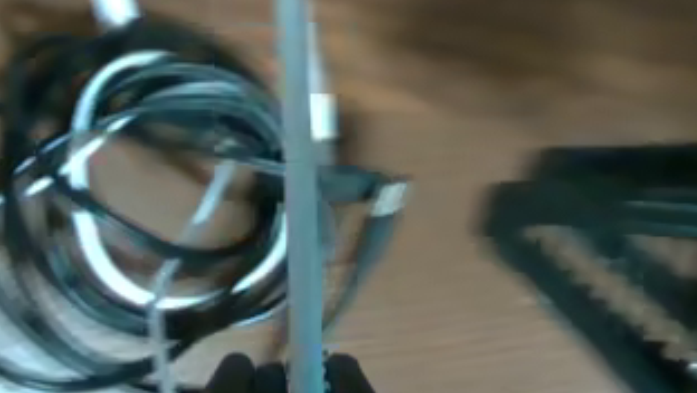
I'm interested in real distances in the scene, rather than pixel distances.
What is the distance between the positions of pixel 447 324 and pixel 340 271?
0.188 feet

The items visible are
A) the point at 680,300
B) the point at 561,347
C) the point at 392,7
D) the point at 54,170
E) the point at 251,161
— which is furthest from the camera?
the point at 561,347

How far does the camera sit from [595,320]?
0.600 feet

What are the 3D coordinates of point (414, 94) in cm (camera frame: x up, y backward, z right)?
(4.2, -29.8, 2.6)

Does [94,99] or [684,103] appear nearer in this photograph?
[94,99]

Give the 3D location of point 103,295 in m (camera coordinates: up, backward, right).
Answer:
(-0.034, -0.244, -0.084)

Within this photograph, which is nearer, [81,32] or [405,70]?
[81,32]

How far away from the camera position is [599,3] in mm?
339

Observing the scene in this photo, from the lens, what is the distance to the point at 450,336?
31.7cm

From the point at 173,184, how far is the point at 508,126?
149 millimetres

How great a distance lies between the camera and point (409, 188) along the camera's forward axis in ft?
0.987

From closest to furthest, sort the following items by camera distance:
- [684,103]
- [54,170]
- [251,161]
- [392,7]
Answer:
[54,170] → [251,161] → [392,7] → [684,103]

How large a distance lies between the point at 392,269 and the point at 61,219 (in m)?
0.131

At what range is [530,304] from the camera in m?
0.336

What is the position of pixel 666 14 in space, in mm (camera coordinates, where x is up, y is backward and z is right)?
(89, -360, 154)

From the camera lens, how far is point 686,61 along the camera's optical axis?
1.209 ft

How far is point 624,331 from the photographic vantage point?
0.182 m

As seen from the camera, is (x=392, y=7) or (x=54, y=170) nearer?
(x=54, y=170)

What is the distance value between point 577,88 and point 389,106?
99 mm

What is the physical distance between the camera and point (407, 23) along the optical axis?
29.3 cm

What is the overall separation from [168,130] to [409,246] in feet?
0.364

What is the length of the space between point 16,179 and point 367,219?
133 millimetres

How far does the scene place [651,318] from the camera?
18.4cm
